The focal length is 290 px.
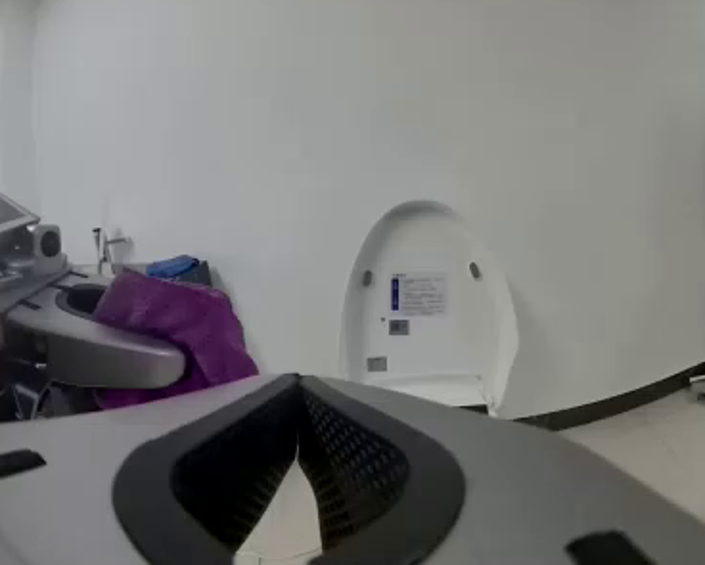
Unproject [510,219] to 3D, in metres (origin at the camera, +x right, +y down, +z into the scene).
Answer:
(0.453, -0.163, 0.781)

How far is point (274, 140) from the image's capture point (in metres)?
0.776

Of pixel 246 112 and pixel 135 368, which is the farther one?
pixel 246 112

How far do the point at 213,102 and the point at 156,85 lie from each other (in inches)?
11.13

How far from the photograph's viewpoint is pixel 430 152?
2.452 ft

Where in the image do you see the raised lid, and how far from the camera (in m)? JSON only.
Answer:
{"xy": [428, 305], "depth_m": 0.735}

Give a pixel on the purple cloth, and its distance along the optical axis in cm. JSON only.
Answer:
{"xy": [173, 318], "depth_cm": 13.5}

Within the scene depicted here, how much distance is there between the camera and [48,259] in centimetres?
12.9

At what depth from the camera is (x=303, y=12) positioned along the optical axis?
64.3 centimetres

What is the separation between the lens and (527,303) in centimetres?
84.5

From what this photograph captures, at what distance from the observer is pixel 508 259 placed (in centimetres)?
80.9

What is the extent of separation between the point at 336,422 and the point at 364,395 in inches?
0.58

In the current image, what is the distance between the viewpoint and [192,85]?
0.731 metres

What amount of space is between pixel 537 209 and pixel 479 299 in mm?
328

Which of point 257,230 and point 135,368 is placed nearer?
point 135,368

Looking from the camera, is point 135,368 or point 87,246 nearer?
point 135,368

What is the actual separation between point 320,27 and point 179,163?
0.660 meters

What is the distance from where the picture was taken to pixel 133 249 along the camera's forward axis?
3.109 feet

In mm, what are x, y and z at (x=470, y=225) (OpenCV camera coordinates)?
(287, -130, 681)
